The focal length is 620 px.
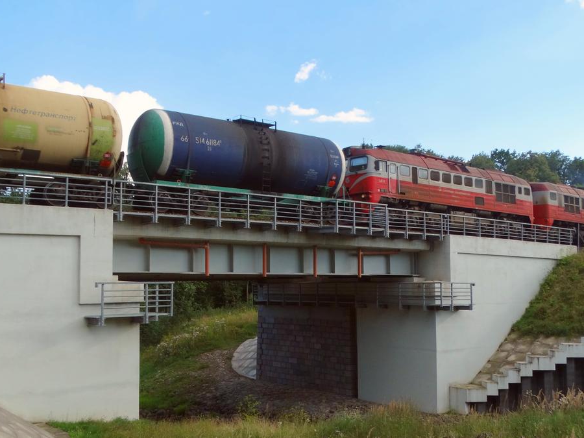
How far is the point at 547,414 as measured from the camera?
1390 cm

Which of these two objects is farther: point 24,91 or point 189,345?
point 189,345

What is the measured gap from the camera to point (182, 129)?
18712mm

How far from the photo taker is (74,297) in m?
14.6

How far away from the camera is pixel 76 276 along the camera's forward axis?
14656mm

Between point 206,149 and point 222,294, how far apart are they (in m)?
32.9

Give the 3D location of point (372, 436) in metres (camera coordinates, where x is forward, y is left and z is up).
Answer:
(13.38, -1.72, -4.68)

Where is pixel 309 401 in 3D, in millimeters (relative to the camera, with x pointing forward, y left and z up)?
(24975, -713, -7367)

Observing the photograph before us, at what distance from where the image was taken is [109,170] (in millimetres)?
16785

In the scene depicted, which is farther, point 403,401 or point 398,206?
point 398,206

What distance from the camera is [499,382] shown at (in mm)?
22326

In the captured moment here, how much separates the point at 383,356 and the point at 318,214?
23.4 feet

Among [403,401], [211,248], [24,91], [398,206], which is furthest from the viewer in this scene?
[398,206]

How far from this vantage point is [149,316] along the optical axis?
50.1 feet

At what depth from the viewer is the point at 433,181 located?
27.7m

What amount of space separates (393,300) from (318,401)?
5215 mm

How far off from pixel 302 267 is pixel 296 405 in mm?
6652

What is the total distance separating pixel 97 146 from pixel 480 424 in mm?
11518

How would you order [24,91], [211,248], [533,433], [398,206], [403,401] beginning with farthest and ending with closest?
[398,206]
[403,401]
[211,248]
[24,91]
[533,433]

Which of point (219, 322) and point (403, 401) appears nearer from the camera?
point (403, 401)

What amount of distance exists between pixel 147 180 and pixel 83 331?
19.0ft

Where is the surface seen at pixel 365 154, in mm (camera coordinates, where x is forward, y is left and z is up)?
(25667, -3035, 2678)

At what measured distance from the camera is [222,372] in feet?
101
